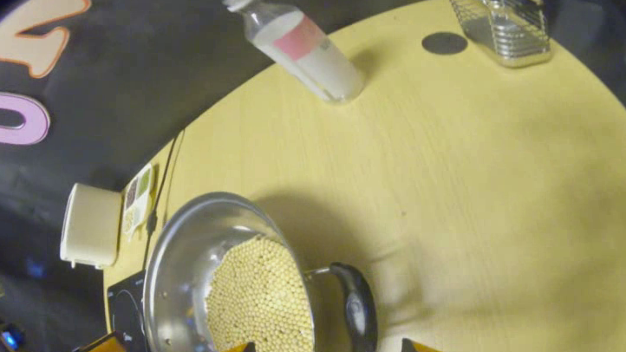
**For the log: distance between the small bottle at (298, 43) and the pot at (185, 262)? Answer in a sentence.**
It comes to 30.9cm.

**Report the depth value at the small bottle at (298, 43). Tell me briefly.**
Depth: 23.5cm.

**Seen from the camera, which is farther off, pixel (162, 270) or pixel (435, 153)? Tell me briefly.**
Looks like pixel (162, 270).

